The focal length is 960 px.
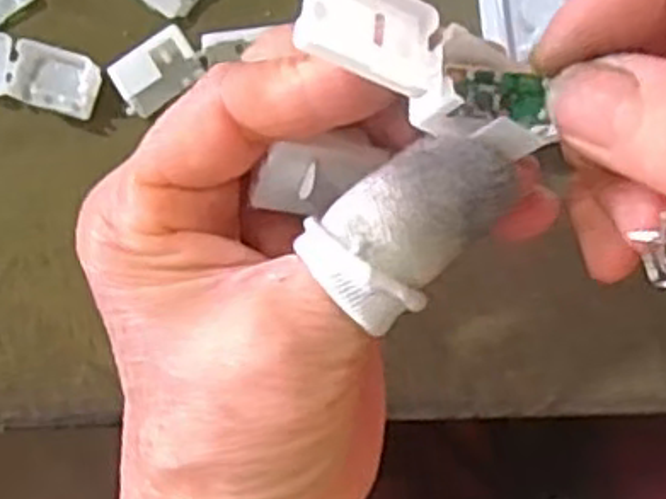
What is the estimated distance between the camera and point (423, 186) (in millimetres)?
187

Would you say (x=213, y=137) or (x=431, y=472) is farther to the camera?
(x=431, y=472)

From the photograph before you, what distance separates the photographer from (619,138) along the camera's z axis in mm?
174

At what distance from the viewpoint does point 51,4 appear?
293 mm

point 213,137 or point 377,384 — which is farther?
point 377,384

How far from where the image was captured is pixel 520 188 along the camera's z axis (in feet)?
0.651

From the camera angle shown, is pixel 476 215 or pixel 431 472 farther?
pixel 431 472

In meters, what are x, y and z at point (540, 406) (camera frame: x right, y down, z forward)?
(0.060, 0.045, 0.294)

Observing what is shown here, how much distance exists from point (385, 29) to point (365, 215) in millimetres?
36

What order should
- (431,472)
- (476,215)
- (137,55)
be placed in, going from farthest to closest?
(431,472)
(137,55)
(476,215)

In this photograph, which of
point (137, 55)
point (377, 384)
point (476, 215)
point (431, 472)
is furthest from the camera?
point (431, 472)

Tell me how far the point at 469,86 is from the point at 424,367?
131 millimetres

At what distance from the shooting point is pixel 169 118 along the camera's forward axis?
0.196 meters

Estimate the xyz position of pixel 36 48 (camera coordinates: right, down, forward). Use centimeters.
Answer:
(-9.1, -6.2, 28.6)

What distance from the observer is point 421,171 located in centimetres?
18.7

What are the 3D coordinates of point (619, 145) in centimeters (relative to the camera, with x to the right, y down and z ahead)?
(4.9, -1.8, 17.4)

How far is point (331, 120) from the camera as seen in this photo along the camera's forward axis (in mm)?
190

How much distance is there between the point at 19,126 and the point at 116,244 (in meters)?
0.110

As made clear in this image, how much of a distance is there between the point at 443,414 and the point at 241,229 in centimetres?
10.4

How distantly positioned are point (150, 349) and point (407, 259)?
5.9 cm

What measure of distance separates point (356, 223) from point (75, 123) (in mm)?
133

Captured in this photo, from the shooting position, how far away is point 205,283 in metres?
0.198

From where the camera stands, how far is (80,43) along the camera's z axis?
0.293 meters
